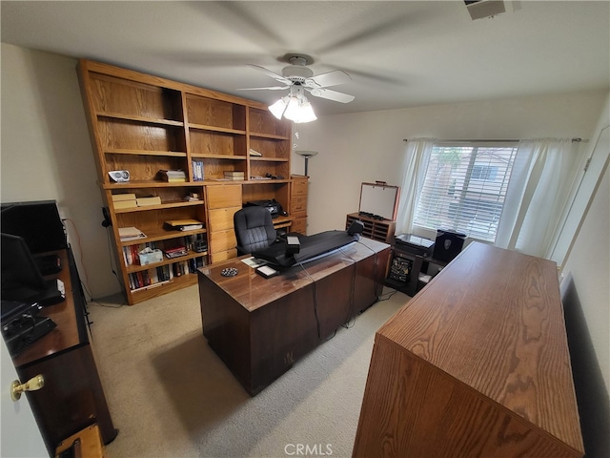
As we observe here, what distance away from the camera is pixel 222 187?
2.85 metres

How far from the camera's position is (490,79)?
1853 millimetres

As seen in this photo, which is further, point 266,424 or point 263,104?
point 263,104

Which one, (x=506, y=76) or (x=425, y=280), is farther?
(x=425, y=280)

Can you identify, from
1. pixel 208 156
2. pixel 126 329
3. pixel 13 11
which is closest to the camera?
pixel 13 11

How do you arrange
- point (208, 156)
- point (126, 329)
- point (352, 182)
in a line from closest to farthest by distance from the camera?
point (126, 329) < point (208, 156) < point (352, 182)

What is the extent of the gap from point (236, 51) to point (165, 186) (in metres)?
1.59

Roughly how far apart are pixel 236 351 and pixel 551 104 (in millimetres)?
3420

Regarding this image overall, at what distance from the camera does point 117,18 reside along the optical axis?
1280mm

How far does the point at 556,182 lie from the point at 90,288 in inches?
188

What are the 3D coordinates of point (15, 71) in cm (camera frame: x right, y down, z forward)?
(-224, -122, 181)

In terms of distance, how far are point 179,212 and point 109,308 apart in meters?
1.24

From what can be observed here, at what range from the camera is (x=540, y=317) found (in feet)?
2.82

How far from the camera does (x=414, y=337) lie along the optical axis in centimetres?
73

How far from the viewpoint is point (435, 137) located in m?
2.82

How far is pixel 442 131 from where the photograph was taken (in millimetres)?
2773

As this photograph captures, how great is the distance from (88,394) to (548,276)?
8.01 ft

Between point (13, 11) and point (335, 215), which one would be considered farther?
point (335, 215)

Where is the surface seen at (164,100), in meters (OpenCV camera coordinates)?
(-1.55, -1.41, 2.57)

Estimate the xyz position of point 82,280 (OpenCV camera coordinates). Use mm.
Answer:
(-2318, 531, 2428)

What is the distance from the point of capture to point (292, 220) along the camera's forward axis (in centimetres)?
389

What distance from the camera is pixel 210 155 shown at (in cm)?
276

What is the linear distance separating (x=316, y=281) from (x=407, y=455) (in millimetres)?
1067
